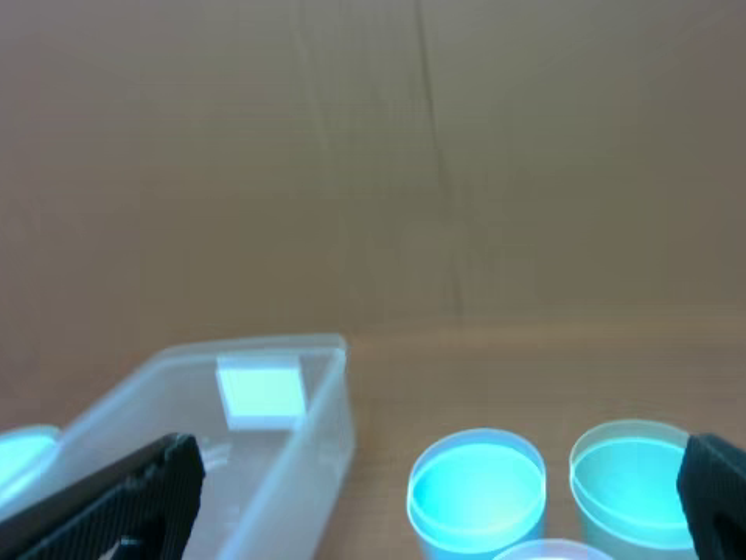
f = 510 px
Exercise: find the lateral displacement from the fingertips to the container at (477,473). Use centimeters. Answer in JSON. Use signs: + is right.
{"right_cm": 2.6}

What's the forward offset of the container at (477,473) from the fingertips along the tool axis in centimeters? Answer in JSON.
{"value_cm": 16.1}

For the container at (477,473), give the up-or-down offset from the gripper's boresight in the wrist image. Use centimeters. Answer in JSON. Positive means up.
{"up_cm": -16.7}

